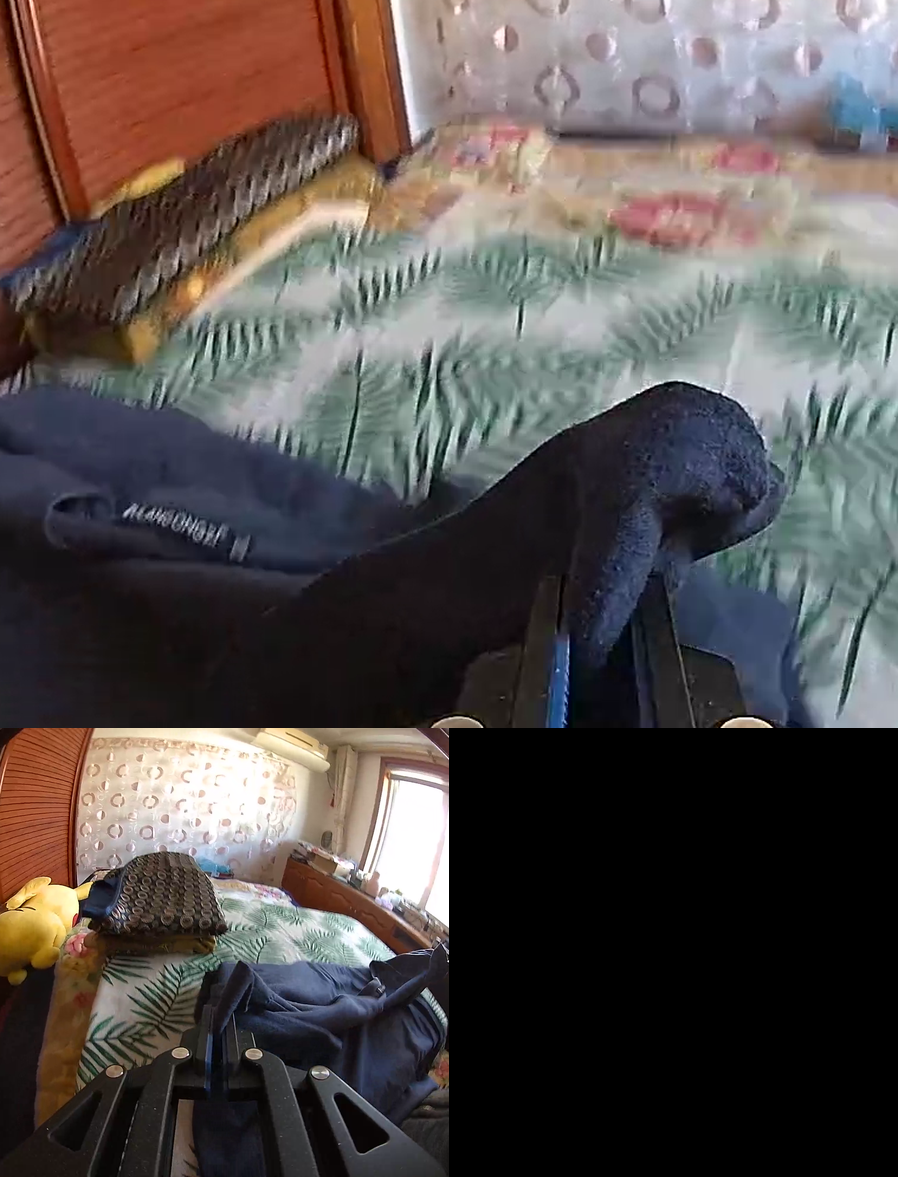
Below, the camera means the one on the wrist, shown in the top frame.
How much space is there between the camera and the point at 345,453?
35.8 cm

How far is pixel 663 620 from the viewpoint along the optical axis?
9.2 centimetres

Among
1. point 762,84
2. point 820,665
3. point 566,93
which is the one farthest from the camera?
point 566,93

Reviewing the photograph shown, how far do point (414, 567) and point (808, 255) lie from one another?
1017 millimetres

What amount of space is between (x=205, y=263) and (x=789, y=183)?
1081mm

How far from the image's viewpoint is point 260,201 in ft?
1.81

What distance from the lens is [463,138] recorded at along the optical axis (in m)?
1.56

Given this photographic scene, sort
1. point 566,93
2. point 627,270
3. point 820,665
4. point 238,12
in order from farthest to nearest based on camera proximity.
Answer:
point 566,93 > point 238,12 > point 627,270 > point 820,665

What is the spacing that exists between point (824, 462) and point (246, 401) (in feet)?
1.01

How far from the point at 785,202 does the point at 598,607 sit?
48.35 inches

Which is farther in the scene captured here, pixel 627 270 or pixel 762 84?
pixel 762 84

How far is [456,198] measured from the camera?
1.35 metres

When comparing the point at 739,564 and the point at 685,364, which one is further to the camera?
the point at 685,364

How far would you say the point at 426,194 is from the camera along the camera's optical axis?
1363 millimetres

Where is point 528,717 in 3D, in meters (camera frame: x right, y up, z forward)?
(0.008, -0.039, 0.075)

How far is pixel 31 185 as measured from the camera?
96.6 cm

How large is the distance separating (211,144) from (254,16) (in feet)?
0.86

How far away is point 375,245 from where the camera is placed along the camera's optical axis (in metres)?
0.57

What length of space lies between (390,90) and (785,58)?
124.4 cm

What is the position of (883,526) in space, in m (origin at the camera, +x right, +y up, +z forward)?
(0.170, -0.064, 0.248)

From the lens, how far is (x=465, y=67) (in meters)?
2.27

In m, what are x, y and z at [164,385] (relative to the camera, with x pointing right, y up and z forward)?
(-0.187, -0.011, 0.453)

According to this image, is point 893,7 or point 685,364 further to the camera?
point 893,7
